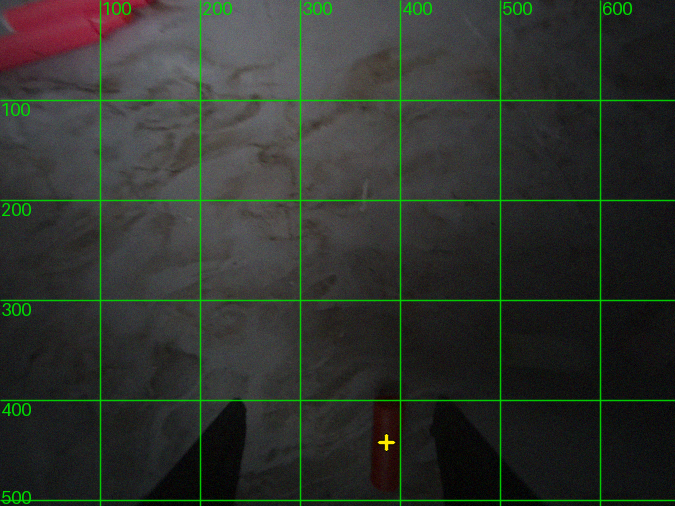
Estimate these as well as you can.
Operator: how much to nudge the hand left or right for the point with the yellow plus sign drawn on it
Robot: 23 mm right
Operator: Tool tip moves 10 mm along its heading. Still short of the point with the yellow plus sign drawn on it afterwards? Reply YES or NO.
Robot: YES
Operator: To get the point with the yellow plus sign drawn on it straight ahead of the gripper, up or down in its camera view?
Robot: down
